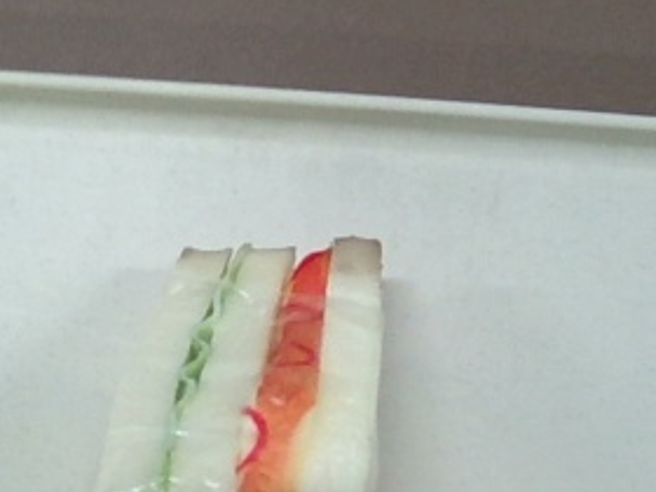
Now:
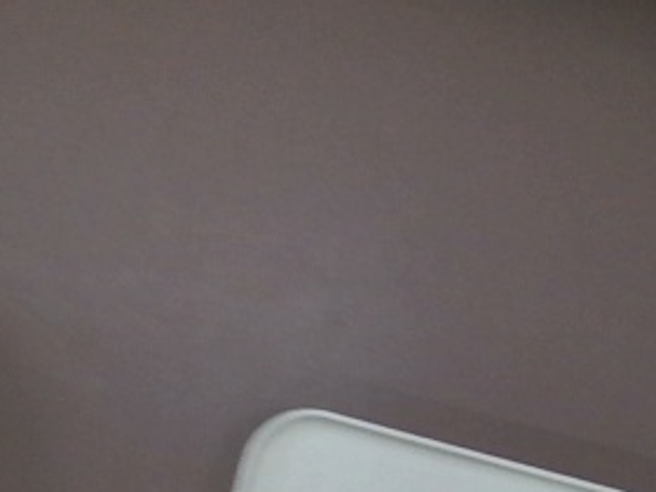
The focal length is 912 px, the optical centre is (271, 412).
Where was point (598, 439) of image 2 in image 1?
[259, 8]
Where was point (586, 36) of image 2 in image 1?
out of view
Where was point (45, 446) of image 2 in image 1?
out of view
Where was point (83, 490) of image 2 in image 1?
out of view
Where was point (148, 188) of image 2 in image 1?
out of view
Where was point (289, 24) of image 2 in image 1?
out of view
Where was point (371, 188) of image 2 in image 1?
out of view
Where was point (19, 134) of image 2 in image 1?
out of view
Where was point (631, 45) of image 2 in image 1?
out of view
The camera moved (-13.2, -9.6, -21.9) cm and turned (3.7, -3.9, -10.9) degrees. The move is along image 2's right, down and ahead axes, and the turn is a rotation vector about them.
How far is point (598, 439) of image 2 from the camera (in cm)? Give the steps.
In image 1: (259, 8)
Lens distortion: small
Without the rotation = (259, 8) rotated by (-3.7, 3.9, 10.9) degrees = (390, 85)
Disparity in y = 85 - 439 = -354 px
Pixels from centre = 85 - 412 = -327 px
Depth = (focal length · move down - pixels from centre · move ahead) / disparity = (912 · (-9.6) - (-327) · (-21.9)) / (-354) = (-8755.2 - 7161.3) / (-354) = -15916.5 / (-354) = 45.0 cm
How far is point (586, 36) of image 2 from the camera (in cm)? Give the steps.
In image 1: out of view, so can't triangulate
Depth ≈ 45.5 cm
